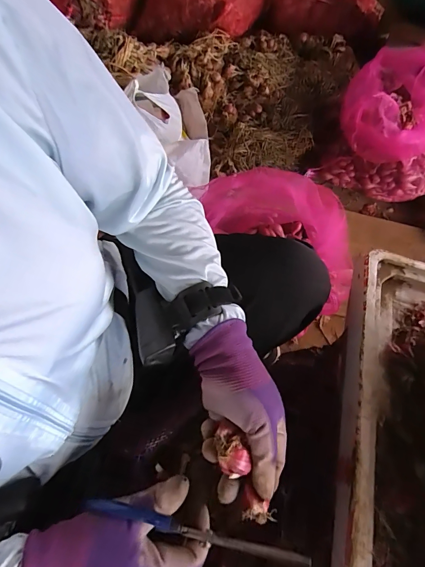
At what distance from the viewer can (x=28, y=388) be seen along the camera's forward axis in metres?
0.236

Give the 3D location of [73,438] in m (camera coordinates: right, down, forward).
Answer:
(-0.138, 0.153, 0.363)

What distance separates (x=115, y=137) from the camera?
256 mm

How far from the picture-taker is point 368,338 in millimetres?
408

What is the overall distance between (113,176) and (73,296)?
10.6 centimetres

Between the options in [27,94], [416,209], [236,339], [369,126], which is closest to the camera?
[27,94]

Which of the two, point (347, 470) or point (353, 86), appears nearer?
point (347, 470)

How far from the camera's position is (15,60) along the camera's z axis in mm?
168

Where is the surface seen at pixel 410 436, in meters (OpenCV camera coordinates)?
(0.237, 0.179, 0.403)

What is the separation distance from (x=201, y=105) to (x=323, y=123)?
44.8 cm

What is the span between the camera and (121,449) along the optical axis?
44.6cm

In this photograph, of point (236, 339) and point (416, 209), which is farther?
point (416, 209)

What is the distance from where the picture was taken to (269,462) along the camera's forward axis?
0.968ft

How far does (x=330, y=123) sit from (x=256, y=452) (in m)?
1.142

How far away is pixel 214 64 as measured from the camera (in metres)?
0.983

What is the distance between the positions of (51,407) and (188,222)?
0.202 m

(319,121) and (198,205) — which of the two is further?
(319,121)

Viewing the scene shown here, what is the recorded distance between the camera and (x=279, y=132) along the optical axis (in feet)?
3.280

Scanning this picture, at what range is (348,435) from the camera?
0.386 metres

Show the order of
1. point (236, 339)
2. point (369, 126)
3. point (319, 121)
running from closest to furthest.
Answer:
point (236, 339)
point (369, 126)
point (319, 121)

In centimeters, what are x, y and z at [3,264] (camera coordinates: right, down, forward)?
(-12.2, -1.3, 20.2)

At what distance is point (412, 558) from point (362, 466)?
0.099 m

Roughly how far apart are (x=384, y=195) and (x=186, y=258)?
0.903 metres
